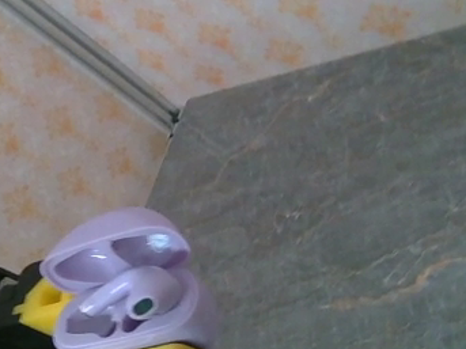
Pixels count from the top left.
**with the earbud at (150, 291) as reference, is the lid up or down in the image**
up

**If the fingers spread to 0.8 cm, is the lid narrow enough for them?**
No

